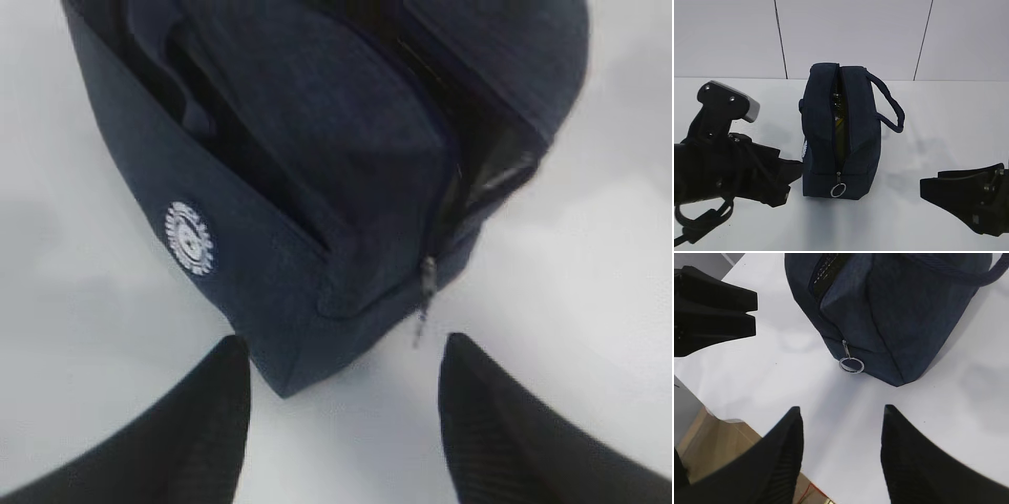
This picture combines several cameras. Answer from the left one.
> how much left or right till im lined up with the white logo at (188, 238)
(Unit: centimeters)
7 to the left
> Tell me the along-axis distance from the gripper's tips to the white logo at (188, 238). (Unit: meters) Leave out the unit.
0.11
